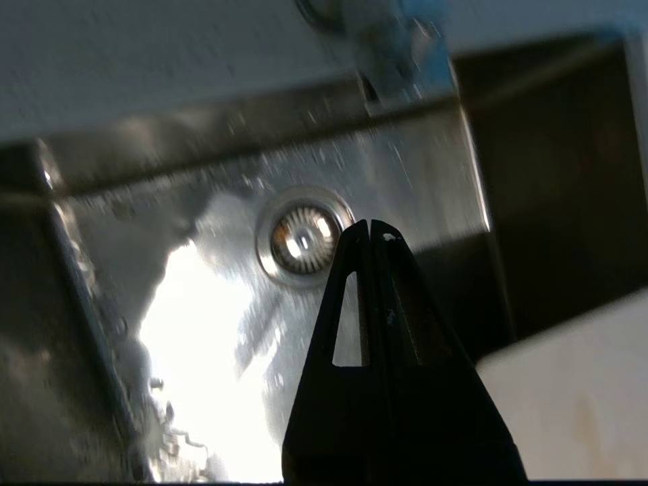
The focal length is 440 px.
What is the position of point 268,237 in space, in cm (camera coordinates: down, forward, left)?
(-0.6, 49.8, 6.1)

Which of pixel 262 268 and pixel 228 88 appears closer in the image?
pixel 228 88

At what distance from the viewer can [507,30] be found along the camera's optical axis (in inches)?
12.50

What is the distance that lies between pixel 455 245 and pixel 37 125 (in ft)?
1.445

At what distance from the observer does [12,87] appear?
0.249 metres

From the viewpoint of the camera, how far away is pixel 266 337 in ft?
1.659

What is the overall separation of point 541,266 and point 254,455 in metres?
0.390

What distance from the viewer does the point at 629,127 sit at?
350 millimetres

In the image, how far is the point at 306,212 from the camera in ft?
1.657

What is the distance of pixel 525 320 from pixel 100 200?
0.503 meters

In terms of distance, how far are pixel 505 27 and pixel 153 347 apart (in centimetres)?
45.3

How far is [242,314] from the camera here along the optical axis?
1.639 feet

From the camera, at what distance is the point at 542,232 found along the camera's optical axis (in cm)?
46.3

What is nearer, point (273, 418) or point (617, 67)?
point (617, 67)

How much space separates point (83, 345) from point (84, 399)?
5.5cm

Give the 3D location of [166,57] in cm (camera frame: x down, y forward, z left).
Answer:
(-11.1, 26.5, 9.4)

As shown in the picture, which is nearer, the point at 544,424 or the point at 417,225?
the point at 544,424

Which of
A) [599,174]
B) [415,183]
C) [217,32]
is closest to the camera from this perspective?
[217,32]

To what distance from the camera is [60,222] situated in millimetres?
461

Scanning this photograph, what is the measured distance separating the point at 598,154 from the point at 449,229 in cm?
19.1

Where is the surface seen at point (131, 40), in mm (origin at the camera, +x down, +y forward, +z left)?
(-119, 261, 113)

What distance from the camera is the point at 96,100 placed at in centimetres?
25.8

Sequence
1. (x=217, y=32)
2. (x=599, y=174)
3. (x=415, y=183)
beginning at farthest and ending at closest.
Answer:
1. (x=415, y=183)
2. (x=599, y=174)
3. (x=217, y=32)
